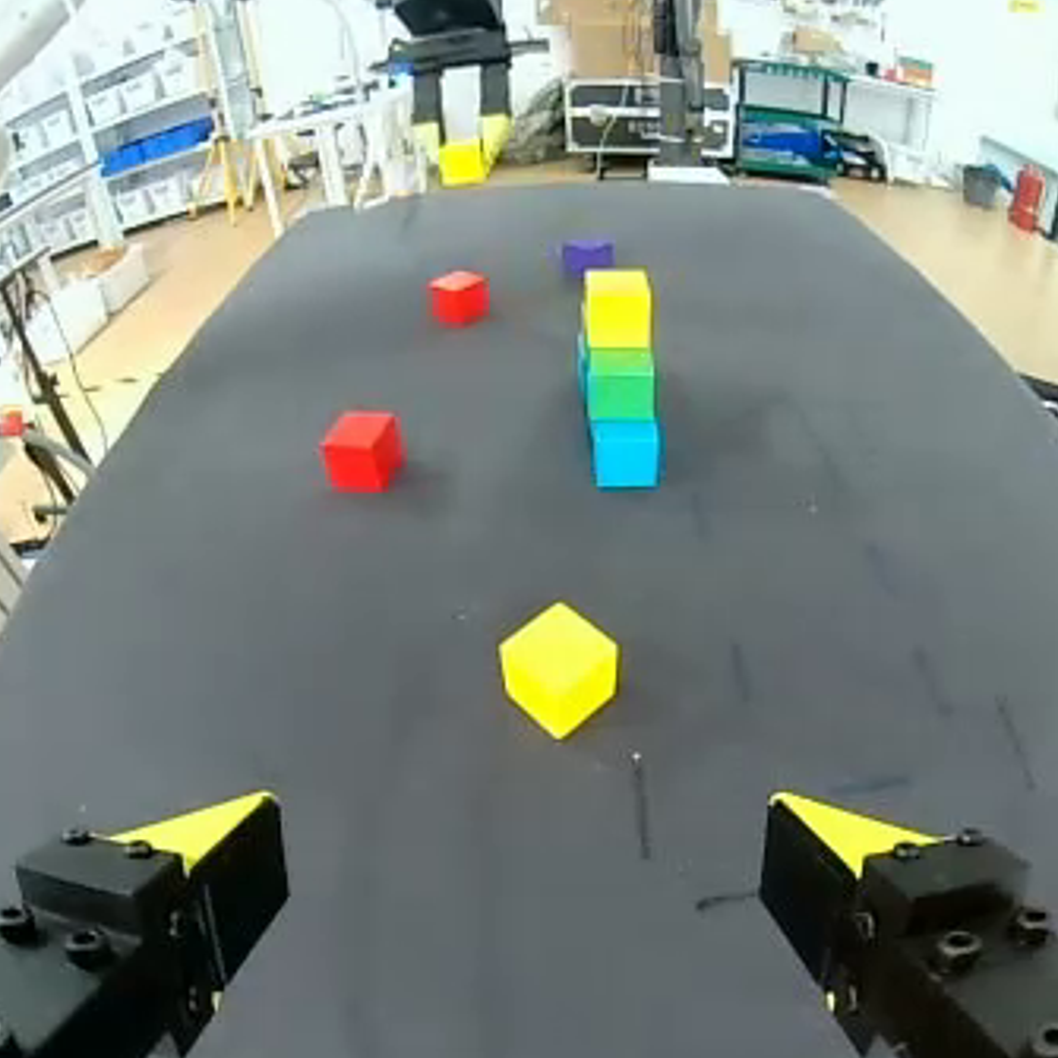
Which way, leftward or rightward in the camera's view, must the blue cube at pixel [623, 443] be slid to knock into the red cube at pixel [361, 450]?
leftward
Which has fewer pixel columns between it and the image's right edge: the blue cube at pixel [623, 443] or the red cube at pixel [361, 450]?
the blue cube
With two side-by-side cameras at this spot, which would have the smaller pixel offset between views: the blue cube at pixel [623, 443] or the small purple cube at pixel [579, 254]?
the small purple cube
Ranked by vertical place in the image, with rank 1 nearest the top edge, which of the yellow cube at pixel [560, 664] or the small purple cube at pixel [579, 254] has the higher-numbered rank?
the yellow cube
